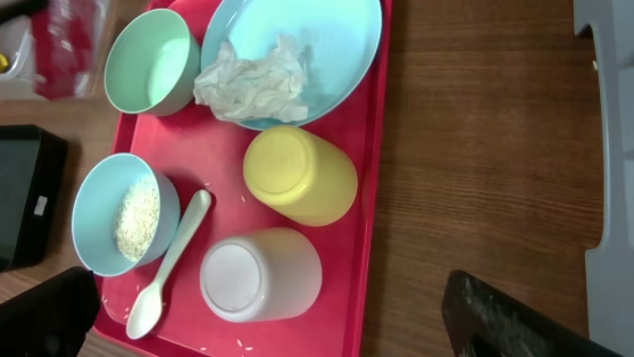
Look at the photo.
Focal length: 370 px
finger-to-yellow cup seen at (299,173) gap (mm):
151
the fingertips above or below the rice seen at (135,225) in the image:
below
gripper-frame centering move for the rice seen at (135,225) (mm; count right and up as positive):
-141, -162
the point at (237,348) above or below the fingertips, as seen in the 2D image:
below
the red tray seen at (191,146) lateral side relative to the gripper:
left
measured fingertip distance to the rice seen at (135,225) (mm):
329
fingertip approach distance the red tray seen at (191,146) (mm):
290
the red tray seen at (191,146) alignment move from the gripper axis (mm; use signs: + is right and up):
-83, -88
